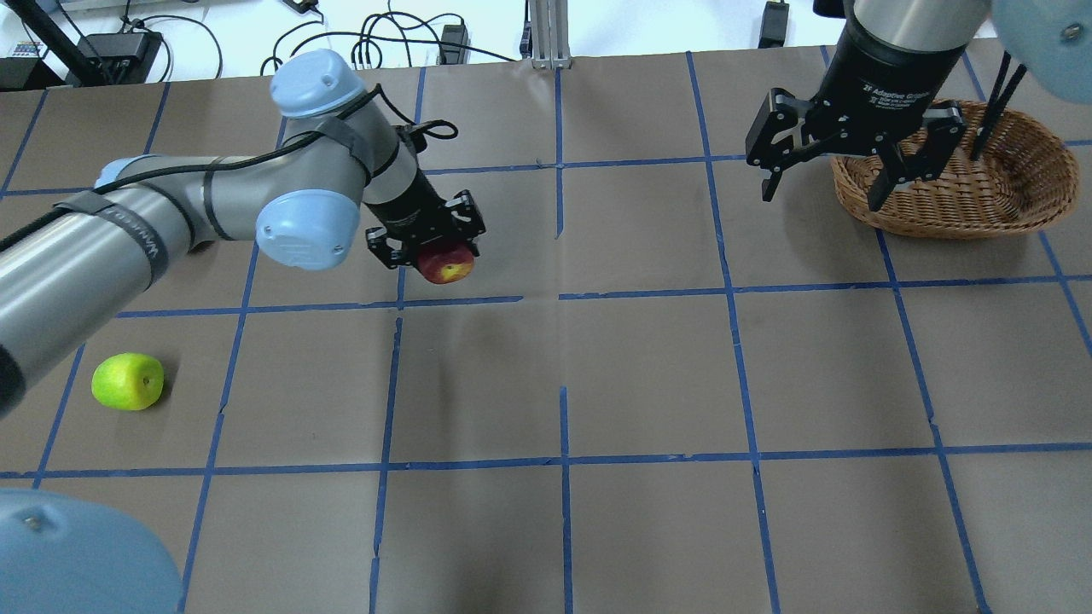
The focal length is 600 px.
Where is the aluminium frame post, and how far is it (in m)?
(550, 19), 0.971 m
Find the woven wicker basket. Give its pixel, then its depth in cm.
(1023, 176), 90.6 cm
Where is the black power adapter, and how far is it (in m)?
(775, 23), 1.155 m
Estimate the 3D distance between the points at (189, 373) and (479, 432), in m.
0.438
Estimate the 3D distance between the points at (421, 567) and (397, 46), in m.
0.990
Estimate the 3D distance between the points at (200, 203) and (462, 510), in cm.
47.6
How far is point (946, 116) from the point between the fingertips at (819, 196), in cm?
11.5
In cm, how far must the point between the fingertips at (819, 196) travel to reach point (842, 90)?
13.4
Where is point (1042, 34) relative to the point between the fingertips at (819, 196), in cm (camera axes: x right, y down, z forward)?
-4.6, -1.0, -29.7
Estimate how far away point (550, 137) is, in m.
1.005
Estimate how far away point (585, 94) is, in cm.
104.2
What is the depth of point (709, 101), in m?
1.023
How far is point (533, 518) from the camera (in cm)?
75.8
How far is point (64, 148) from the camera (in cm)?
105.6
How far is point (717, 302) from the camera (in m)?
0.866
